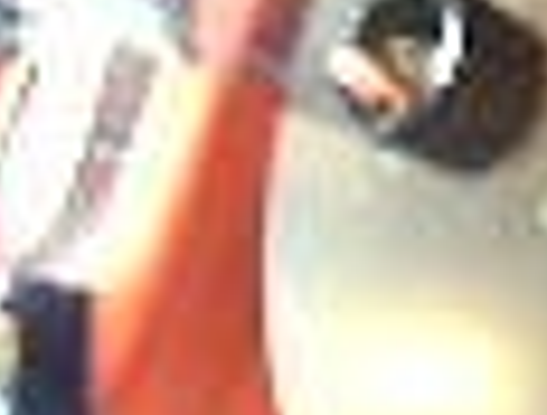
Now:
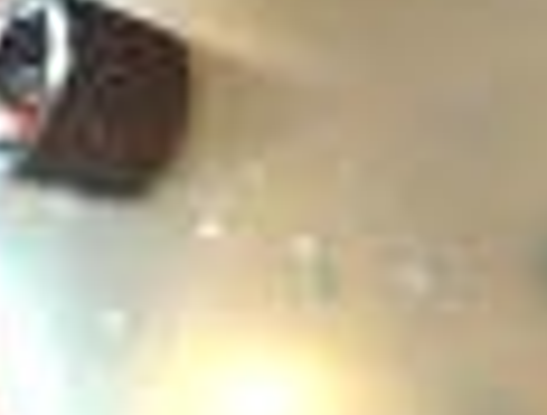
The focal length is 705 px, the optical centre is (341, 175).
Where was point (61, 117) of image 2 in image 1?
[447, 96]
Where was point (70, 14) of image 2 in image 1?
[448, 0]
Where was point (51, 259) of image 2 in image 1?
[367, 214]
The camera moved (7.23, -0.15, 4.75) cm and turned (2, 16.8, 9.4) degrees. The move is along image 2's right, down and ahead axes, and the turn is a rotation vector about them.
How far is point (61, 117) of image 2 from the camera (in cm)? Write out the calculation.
In image 1: (447, 96)
Lens distortion: too large to triangulate
Estimated depth ≈ 35.3 cm
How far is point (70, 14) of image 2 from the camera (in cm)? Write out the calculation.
In image 1: (448, 0)
Lens distortion: too large to triangulate
Estimated depth ≈ 36.2 cm
